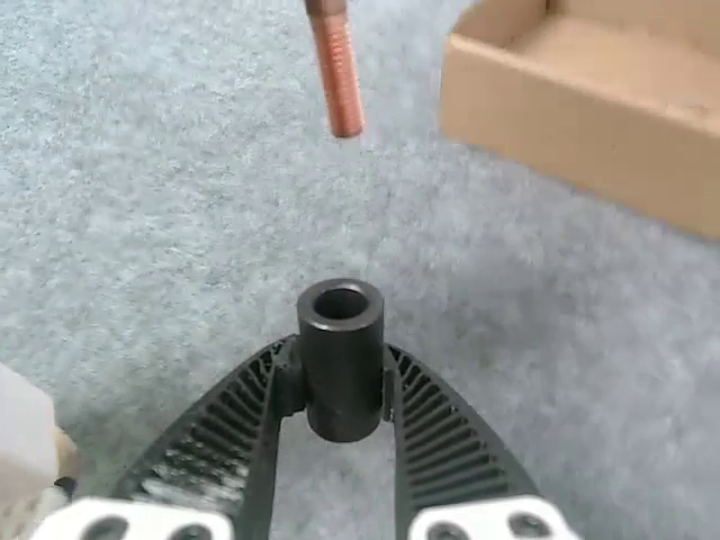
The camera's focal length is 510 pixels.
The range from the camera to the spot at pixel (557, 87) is 28 centimetres.
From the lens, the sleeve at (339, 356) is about 11 centimetres away.
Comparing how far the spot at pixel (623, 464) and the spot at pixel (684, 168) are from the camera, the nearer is the spot at pixel (623, 464).
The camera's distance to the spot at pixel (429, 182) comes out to 33 centimetres.
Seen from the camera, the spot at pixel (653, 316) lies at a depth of 26 centimetres.
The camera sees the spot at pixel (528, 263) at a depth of 29 centimetres.
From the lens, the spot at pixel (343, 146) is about 35 centimetres away.
